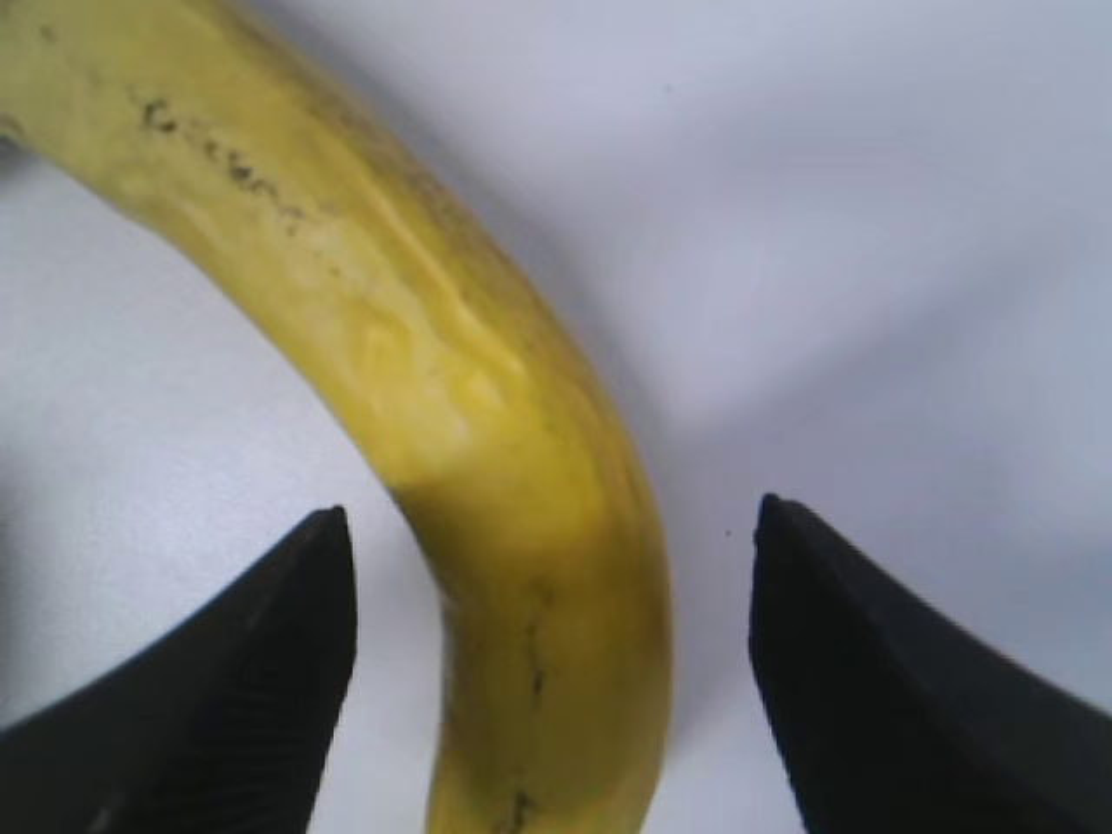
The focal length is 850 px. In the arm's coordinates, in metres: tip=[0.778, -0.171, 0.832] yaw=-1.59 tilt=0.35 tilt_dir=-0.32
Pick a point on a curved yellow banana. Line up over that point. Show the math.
Curved yellow banana: pixel (471, 419)
Going straight down, the gripper lands at: (551, 564)
Offset right in the picture ≈ -0.011 m
Offset up in the picture ≈ 0.023 m
Picture right, in the arm's axes = (cos(yaw), sin(yaw)) = (cos(-1.59), sin(-1.59)) = (-0.019, -1.000)
Picture up, in the arm's axes = (-sin(yaw), cos(yaw)) = (1.000, -0.019)
Move = offset right × picture right + offset up × picture up = -0.011 × (-0.019, -1.000) + 0.023 × (1.000, -0.019) = (0.023, 0.011) m
Target = tip + move = (0.778, -0.171) + (0.023, 0.011) = (0.801, -0.160) m
Distance to move = √(0.023² + 0.011²) = 0.025 m
Lined up before moving (within 0.02 m)? 0.025 ≥ 0.02, so no
